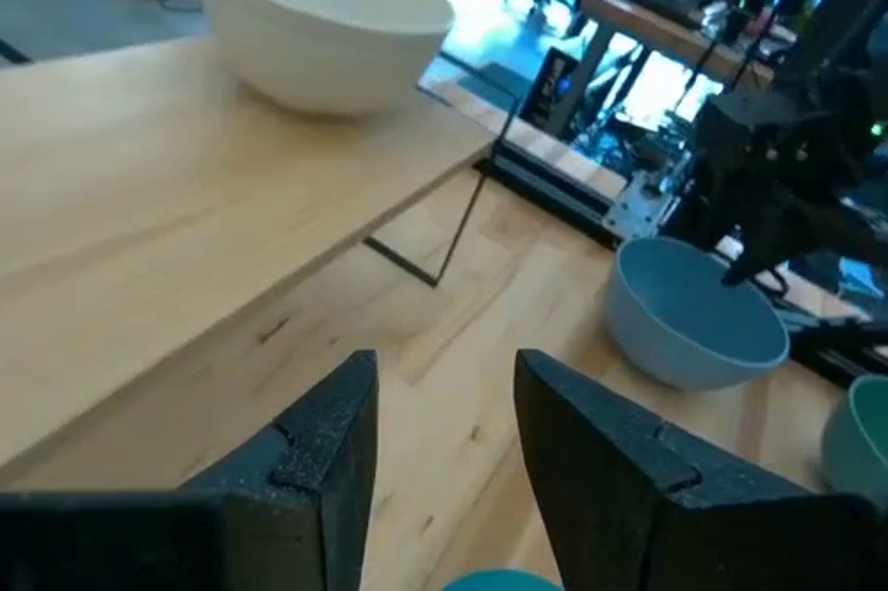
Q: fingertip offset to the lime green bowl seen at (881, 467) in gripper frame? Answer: 0.318 metres right, 0.197 metres down, 0.222 metres forward
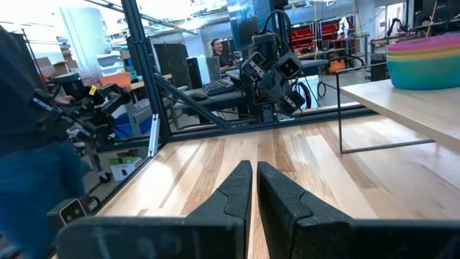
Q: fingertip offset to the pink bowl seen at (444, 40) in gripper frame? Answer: 0.290 metres right, 0.060 metres up, 0.260 metres forward
